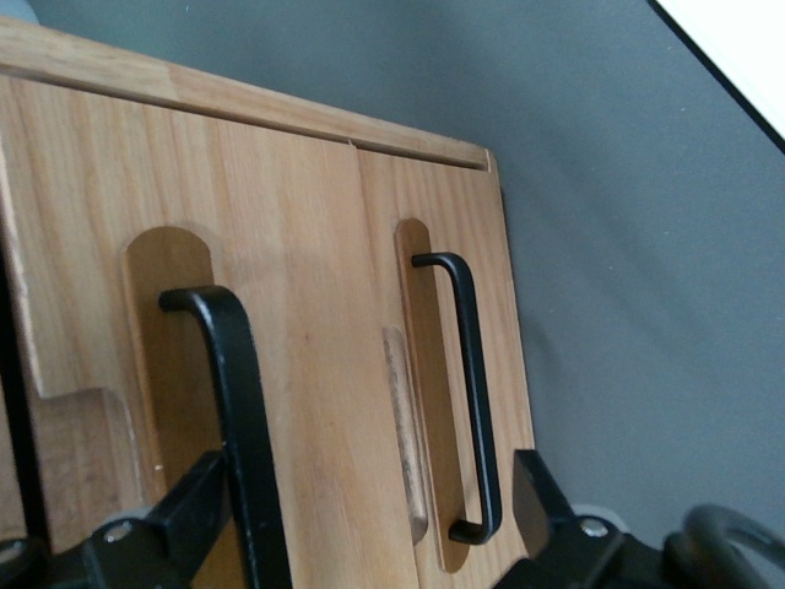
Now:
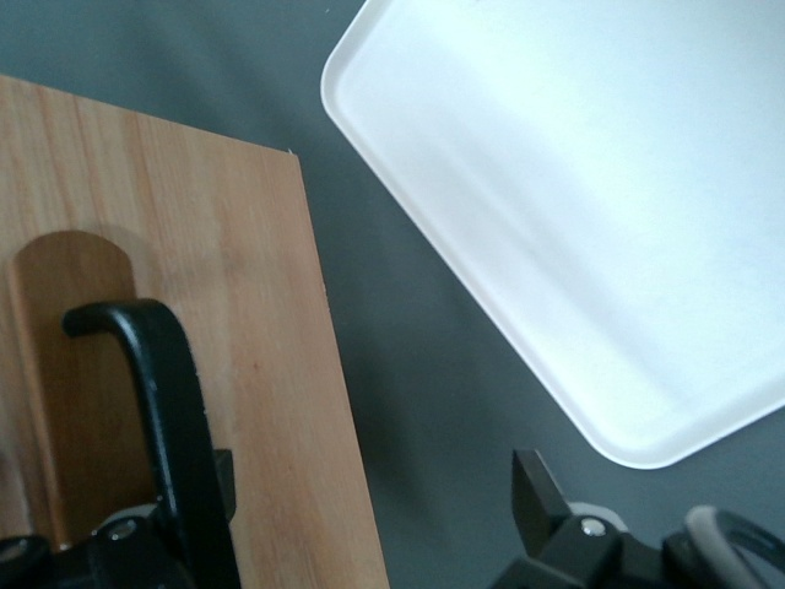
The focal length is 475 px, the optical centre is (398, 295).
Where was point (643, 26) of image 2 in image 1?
out of view
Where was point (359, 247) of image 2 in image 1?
[667, 163]
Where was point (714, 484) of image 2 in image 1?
out of view
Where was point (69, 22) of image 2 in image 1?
out of view
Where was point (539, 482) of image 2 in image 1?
on the gripper
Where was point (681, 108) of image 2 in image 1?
out of view
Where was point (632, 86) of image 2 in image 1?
out of view
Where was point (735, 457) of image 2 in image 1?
out of view
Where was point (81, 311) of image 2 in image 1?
moved
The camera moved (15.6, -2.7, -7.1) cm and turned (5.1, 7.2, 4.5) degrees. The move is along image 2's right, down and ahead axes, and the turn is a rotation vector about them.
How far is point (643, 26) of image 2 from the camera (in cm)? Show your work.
Match in image 1: out of view, so can't triangulate
Depth ≈ 27.5 cm
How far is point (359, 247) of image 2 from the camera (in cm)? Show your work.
Match in image 1: (667, 163)
Lens distortion: small
Without the rotation = (667, 163) rotated by (-5.1, -7.2, -4.5) degrees = (580, 197)
Shift in x = 580 − 359 = 221 px
Pixels from centre = 580 − 398 = 182 px
Depth = (focal length × move right − pixels from centre × move ahead) / shift = (475 × 15.6 − 182 × (-7.1)) / 221 = (7410 − (-1292.2)) / 221 = 8702.2 / 221 = 39.4 cm
